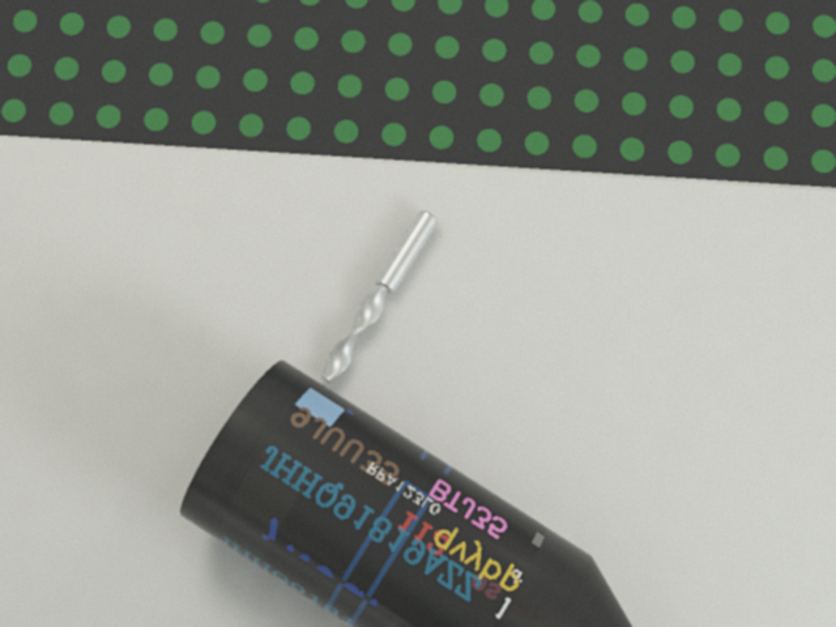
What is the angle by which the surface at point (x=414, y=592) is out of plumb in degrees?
72 degrees
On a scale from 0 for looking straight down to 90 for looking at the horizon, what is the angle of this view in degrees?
10 degrees
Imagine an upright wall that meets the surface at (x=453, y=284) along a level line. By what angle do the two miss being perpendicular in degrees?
0 degrees
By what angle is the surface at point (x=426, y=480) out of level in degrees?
45 degrees
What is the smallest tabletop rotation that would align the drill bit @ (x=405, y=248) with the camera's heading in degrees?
30 degrees
